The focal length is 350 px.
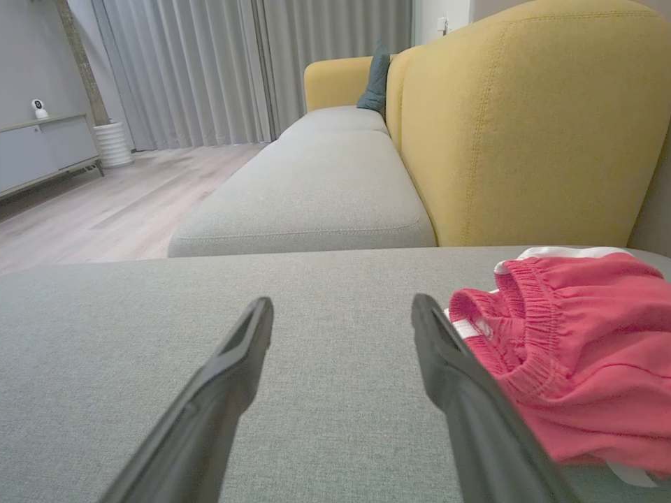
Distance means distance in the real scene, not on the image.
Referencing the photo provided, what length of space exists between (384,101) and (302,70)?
161.9 cm

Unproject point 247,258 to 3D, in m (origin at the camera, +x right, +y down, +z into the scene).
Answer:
(-0.131, 0.011, 0.515)

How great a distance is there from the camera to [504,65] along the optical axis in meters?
0.50

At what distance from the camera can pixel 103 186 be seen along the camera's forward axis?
8.568 feet

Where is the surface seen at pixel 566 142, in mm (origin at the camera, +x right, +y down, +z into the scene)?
(340, -160, 510)

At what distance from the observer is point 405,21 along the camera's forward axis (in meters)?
3.31

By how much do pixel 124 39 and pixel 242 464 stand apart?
4.48 m

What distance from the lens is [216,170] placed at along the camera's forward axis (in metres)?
2.75

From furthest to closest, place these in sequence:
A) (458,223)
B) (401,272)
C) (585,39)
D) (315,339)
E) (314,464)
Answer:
(458,223) > (585,39) > (401,272) > (315,339) > (314,464)

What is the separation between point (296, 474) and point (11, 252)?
2.06m

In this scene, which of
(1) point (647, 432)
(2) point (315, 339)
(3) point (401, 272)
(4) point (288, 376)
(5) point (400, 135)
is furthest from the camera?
(5) point (400, 135)

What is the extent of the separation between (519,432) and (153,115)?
14.751ft

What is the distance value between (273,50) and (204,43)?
0.68m

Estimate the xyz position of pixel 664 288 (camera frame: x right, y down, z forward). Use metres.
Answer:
(0.216, 0.024, 0.216)

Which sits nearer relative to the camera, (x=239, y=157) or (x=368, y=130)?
(x=368, y=130)

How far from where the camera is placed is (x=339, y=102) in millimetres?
2747

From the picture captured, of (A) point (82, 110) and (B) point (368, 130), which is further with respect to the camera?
(A) point (82, 110)

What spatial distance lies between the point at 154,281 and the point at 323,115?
2.03m

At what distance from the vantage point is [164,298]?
40.5 centimetres

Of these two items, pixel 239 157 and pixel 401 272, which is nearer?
pixel 401 272

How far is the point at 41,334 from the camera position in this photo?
364 mm

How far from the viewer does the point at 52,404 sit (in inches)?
10.78

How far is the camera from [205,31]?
3425 millimetres
